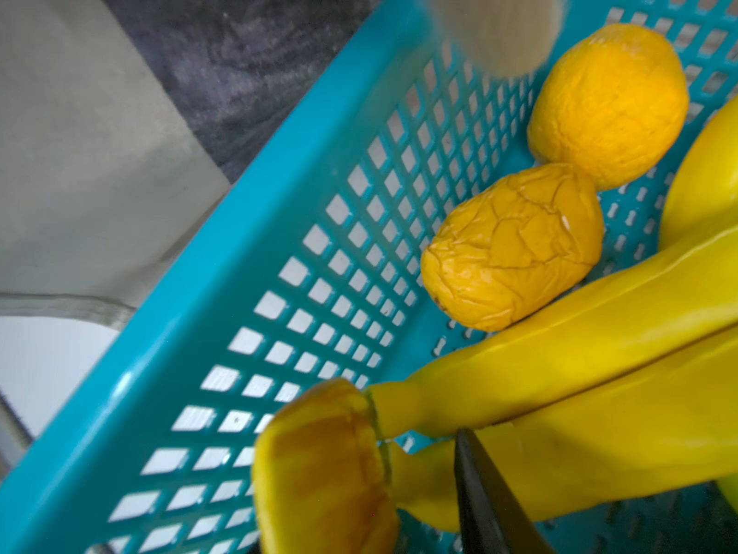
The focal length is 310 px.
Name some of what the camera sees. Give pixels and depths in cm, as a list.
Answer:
- yellow fruit [512, 247]: 11.0 cm

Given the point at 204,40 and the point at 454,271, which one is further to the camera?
the point at 454,271

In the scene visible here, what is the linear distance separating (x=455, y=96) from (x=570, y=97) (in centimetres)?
5.1

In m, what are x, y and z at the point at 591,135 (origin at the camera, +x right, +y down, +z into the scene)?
(0.093, -0.055, 0.119)

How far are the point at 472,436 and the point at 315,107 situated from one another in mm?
90

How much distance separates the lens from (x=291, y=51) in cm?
10.2

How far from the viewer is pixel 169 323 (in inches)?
2.86

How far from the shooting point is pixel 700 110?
13.5cm

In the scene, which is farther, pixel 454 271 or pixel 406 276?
pixel 406 276

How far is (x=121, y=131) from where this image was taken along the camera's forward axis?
99 millimetres

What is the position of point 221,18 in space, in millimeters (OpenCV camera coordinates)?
(-40, -66, 87)

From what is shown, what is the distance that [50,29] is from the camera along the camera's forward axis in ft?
0.252

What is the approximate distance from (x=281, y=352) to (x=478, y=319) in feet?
0.238

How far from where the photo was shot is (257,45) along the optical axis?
3.80 inches

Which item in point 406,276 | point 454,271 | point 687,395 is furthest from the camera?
point 406,276

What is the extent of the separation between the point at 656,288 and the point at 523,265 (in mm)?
38

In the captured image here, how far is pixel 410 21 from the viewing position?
84 millimetres

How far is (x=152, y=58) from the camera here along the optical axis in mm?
89
